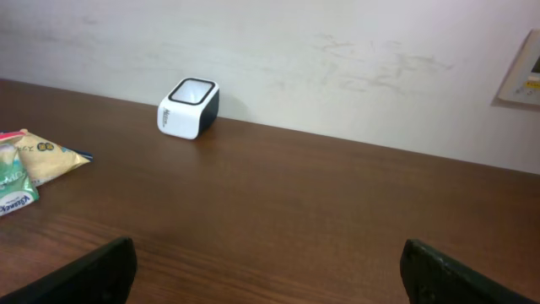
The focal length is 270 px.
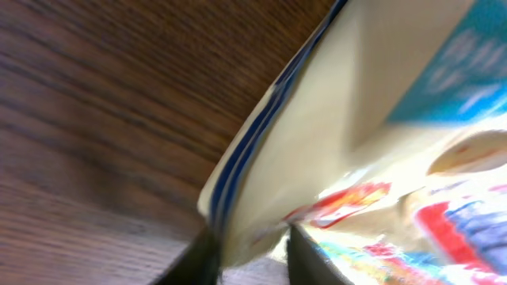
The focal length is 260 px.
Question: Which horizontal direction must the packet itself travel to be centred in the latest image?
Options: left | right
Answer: left

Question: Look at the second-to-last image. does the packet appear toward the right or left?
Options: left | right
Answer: left

